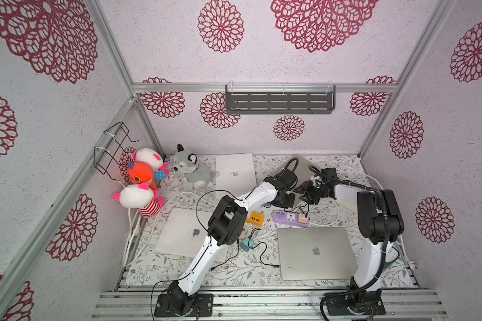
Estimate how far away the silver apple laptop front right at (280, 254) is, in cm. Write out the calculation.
Physical span: about 21.6 cm
Endpoints: (277, 228), (283, 280)
Span in pixels = sqrt((283 - 277)^2 + (280 - 228)^2) = 52 px
Focal length: about 210 px
Depth = focal length * physical span / span in pixels = 210 * 21.6 / 52 = 87.2 cm
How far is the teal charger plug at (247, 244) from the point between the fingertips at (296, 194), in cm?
34.6
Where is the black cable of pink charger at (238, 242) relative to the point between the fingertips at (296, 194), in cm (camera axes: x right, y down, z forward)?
-27.6, 19.3, -13.7
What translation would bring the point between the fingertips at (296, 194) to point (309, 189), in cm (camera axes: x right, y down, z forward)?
3.5, -2.7, -9.7
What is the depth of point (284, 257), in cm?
85.9
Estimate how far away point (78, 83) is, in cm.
67.7
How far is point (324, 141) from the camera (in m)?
1.218
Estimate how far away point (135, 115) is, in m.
1.019
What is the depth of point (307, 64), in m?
0.885
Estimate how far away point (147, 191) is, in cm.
83.7
